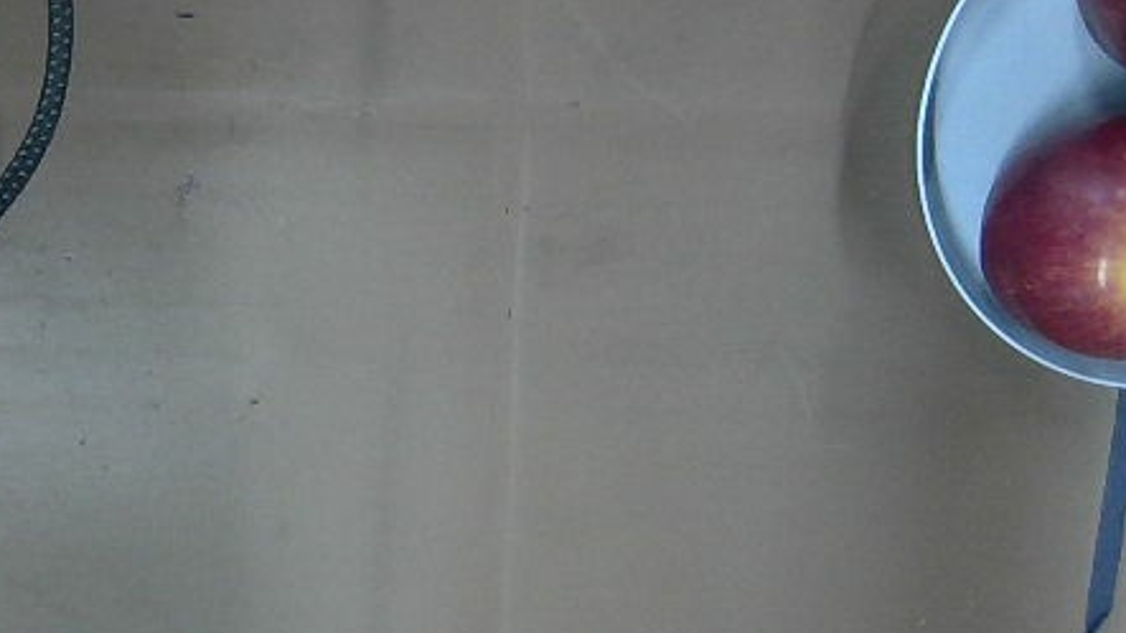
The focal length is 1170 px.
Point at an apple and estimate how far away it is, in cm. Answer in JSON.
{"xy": [1109, 219], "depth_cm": 35.9}
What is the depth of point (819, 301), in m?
0.43
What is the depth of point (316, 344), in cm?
43.5
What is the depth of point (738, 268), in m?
0.43
